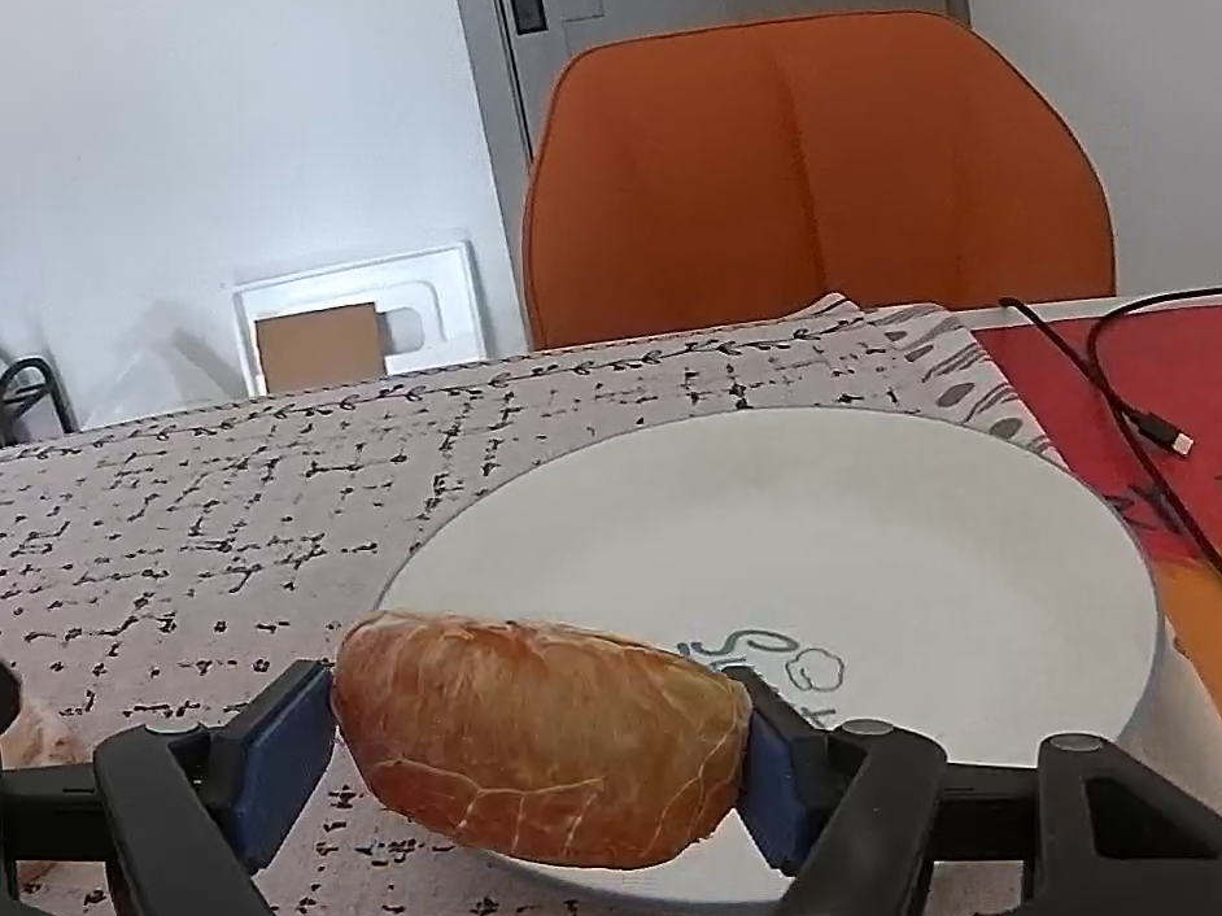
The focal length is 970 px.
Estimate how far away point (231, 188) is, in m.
1.730
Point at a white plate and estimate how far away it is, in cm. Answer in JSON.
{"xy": [889, 541], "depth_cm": 28.4}
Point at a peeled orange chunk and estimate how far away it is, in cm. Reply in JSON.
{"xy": [545, 755], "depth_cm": 11.3}
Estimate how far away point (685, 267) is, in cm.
71.9
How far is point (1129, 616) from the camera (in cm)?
19.7
